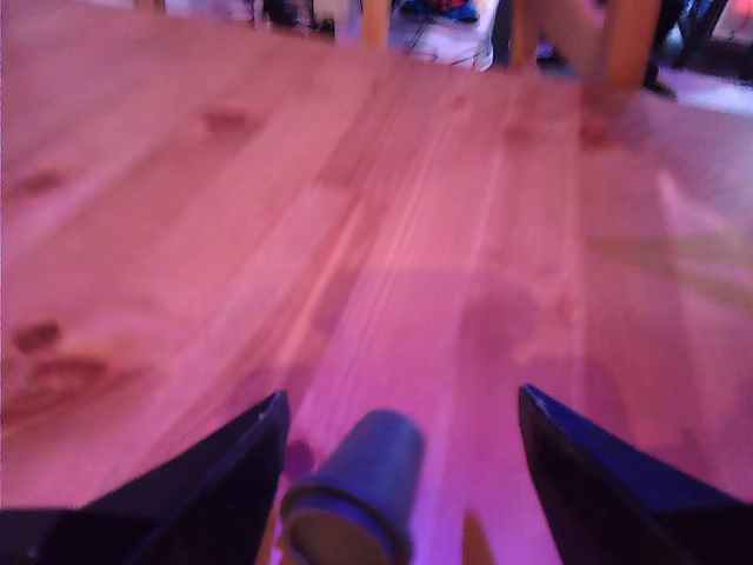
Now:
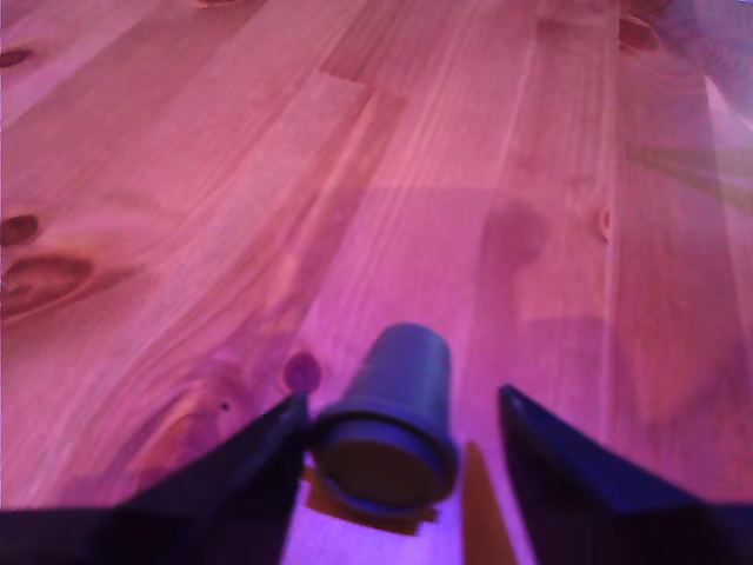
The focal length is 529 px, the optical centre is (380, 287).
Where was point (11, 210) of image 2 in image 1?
[34, 318]
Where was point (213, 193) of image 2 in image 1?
[217, 295]
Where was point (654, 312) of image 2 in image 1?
[621, 390]
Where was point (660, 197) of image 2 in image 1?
[621, 283]
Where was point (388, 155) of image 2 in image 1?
[374, 255]
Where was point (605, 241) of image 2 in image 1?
[571, 326]
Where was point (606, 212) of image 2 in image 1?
[571, 299]
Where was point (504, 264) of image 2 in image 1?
[480, 350]
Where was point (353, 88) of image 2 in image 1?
[342, 197]
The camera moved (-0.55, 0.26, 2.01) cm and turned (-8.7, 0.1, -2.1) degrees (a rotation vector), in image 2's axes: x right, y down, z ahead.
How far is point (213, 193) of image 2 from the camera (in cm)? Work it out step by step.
Same point in image 1: (217, 295)
Lens distortion: small
With the camera's turn undone = (217, 295) rotated by (8.7, -0.1, 2.1) degrees = (216, 208)
Shift in y = 208 - 193 = 15 px
Pixels from centre = 208 - 287 = -79 px
Depth = (focal length · move down - pixels from centre · move ahead) / shift = (529 · 0.26 - (-79) · 2.01) / 15 = (137.54 - (-158.79)) / 15 = 296.33 / 15 = 19.8 cm
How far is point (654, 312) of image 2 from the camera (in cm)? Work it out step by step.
Same point in image 1: (621, 390)
Lens distortion: small
With the camera's turn undone = (621, 390) rotated by (8.7, -0.1, 2.1) degrees = (613, 317)
Shift in x = 613 - 654 = -41 px
Pixels from centre = 613 - 380 = 233 px
Depth = (focal length · move right - pixels from centre · move ahead) / shift = (529 · (-0.55) - 233 · 2.01) / (-41) = (-290.95 - 468.33) / (-41) = -759.28 / (-41) = 18.5 cm
